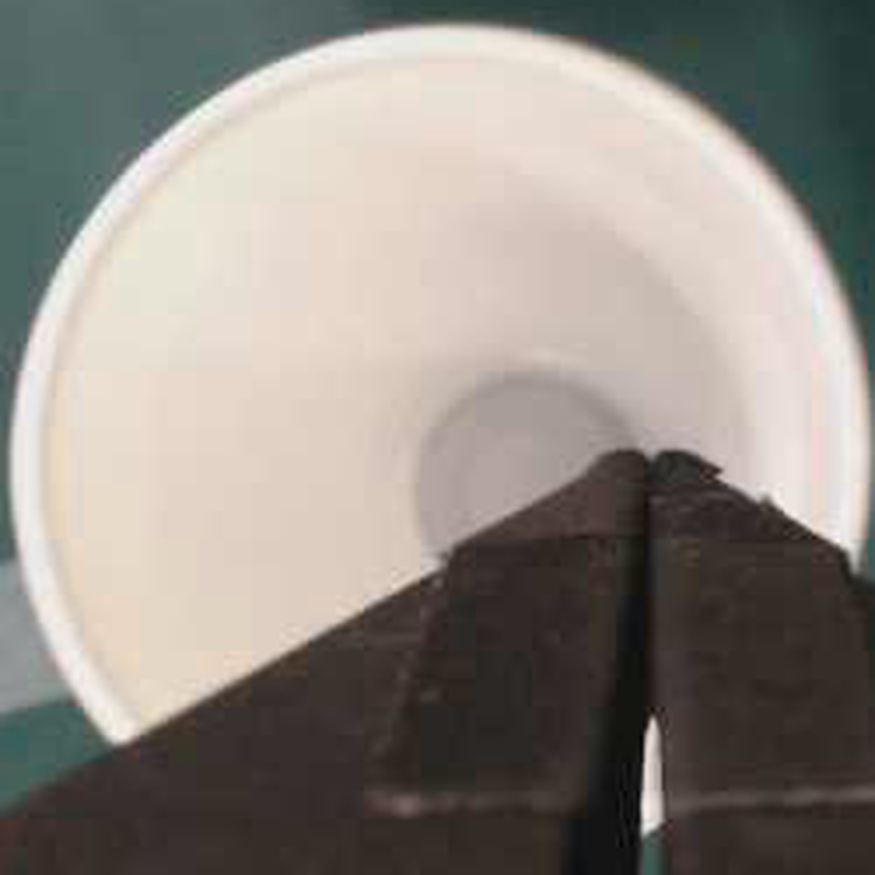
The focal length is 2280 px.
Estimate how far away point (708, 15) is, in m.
0.285
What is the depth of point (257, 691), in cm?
10.6
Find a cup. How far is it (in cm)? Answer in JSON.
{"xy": [334, 337], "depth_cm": 25.5}
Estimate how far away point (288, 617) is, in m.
0.254
